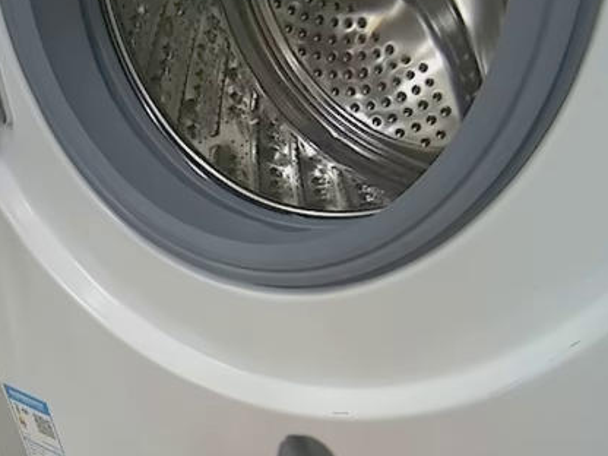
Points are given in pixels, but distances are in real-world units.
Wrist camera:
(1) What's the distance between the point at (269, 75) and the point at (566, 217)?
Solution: 17.0 in
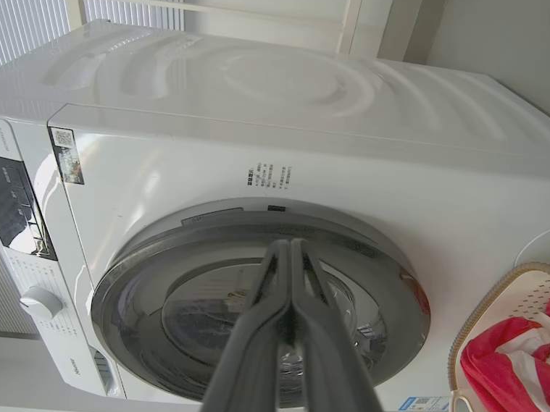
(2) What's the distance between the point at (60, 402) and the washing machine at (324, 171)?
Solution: 79.3 in
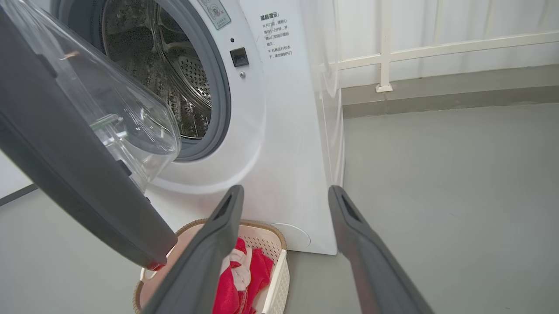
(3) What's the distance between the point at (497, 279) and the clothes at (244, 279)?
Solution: 19.2 in
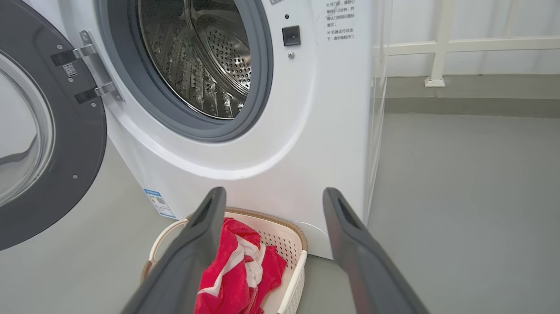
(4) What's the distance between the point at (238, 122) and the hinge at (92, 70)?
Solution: 12.2 in
